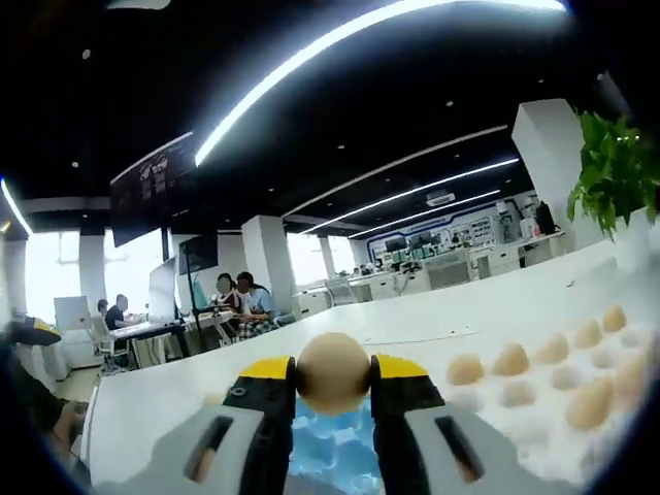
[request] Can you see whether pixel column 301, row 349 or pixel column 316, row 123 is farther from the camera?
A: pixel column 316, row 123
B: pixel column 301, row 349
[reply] A: pixel column 316, row 123
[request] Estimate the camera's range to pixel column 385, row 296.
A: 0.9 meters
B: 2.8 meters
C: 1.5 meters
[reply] B: 2.8 meters
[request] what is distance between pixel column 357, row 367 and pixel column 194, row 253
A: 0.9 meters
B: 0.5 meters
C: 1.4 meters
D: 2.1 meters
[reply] D: 2.1 meters
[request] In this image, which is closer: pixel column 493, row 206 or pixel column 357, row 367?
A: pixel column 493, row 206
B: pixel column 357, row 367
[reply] B: pixel column 357, row 367
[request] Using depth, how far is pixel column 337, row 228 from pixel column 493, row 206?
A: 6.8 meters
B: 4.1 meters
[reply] B: 4.1 meters
